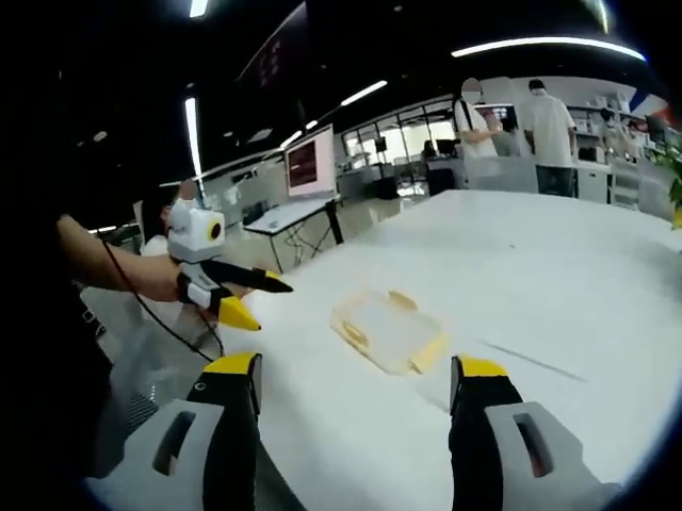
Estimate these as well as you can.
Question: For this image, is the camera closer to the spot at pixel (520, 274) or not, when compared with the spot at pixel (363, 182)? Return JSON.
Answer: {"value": true}

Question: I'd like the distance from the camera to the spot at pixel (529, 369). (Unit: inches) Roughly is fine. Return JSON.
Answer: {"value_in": 7}

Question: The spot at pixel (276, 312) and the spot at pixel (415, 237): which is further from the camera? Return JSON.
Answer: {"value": "spot at pixel (415, 237)"}

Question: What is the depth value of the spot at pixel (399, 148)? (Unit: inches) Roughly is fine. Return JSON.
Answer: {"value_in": 181}

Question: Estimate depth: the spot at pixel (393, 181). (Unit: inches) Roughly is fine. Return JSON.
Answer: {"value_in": 183}

